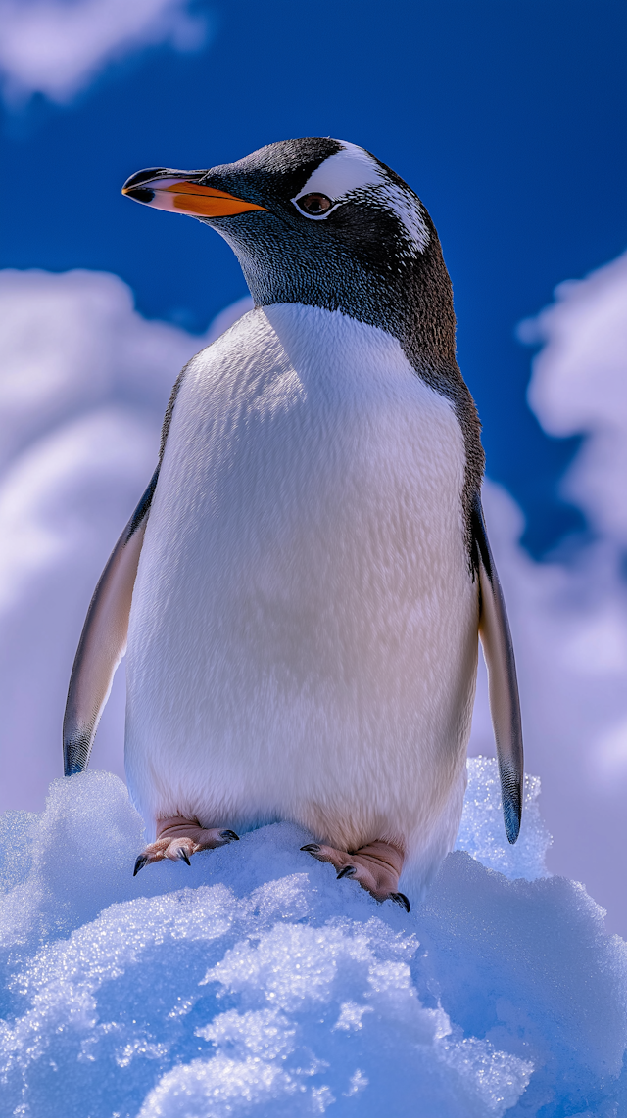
- Give your best guess for how wide the gentoo penguin near (311, 540) is. Give it in centimetres. Format: JSON
- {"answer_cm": 34.1}
- What length does the gentoo penguin near (311, 540) have? Give it in centimetres. Format: JSON
- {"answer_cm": 65.0}
- Looking at this photo, what's the depth of the gentoo penguin near (311, 540)? Give it in centimetres. Format: JSON
- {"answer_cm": 89.5}
